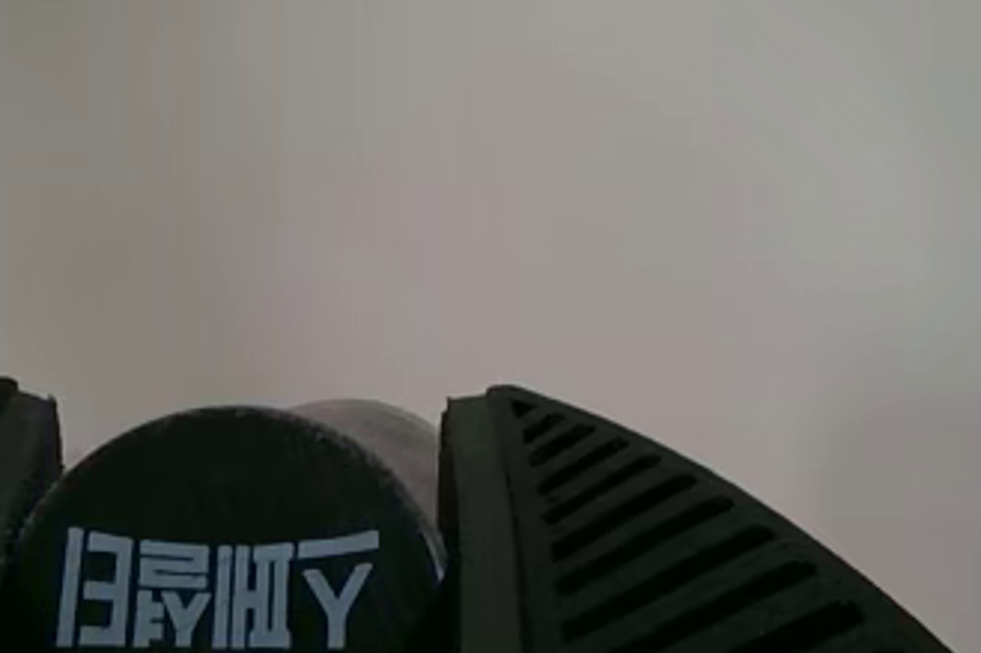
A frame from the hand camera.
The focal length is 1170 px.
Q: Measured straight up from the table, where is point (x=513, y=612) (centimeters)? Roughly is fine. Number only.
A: 20
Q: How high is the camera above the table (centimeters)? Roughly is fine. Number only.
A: 29
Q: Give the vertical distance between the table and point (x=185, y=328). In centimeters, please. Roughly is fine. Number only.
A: 0
